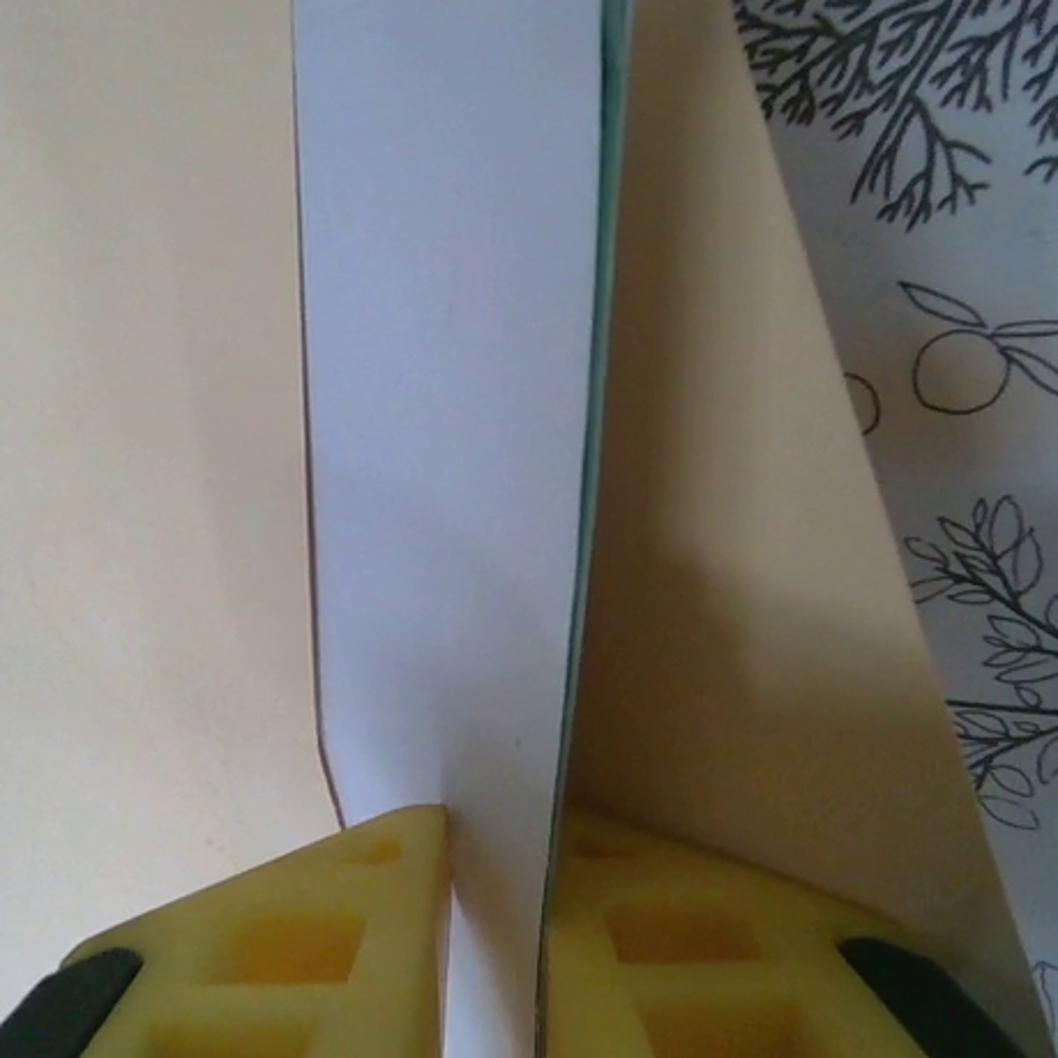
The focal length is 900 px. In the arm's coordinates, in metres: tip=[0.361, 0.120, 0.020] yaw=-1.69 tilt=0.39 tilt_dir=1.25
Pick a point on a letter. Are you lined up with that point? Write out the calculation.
Letter: pixel (450, 413)
Going straight down, the gripper lands at: (486, 847)
Error right in the image ≈ -0.003 m
Error up in the image ≈ 0.046 m
Image right, in the arm's axes = (cos(yaw), sin(yaw)) = (cos(-1.69), sin(-1.69)) = (-0.119, -0.993)
Image up, in the arm's axes = (-sin(yaw), cos(yaw)) = (0.993, -0.119)
Move = error right * image right + error up * image up = -0.003 * (-0.119, -0.993) + 0.046 * (0.993, -0.119) = (0.046, -0.002) m
Goal = tip + move = (0.361, 0.120) + (0.046, -0.002) = (0.407, 0.118) m
Distance to move = sqrt(0.046^2 + (-0.002)^2) = 0.046 m
Lined up (within 0.02 m)? 0.046 >= 0.02, so no
